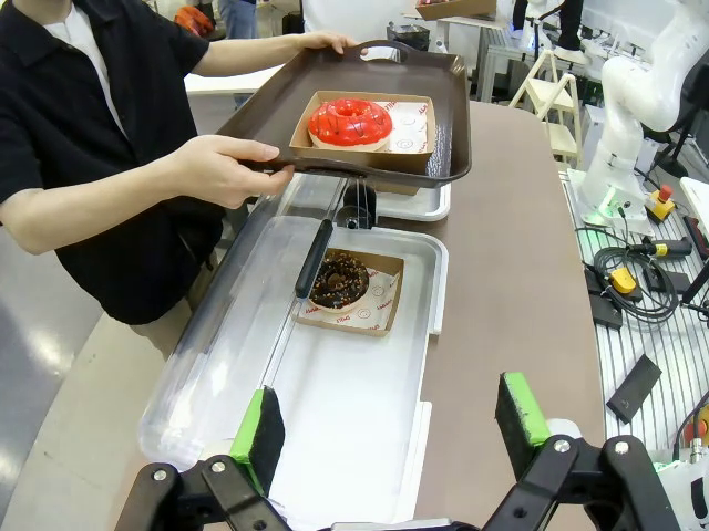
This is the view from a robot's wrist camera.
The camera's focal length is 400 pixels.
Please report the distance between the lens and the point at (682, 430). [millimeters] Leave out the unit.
519
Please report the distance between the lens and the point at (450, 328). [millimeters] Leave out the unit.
546
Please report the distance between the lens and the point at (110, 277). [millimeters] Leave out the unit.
586
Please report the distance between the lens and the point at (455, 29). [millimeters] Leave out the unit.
2816
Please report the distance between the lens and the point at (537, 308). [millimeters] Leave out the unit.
564
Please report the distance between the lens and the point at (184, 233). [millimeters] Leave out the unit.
684
